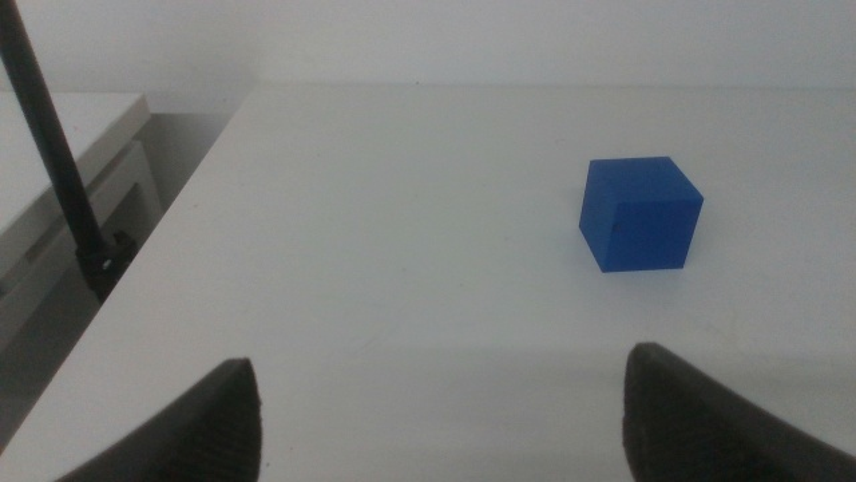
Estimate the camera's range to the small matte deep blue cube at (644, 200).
0.338 meters
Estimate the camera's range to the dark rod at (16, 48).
0.386 meters
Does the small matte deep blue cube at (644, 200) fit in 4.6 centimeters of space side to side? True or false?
false
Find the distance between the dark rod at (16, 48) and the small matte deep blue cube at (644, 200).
0.399 meters
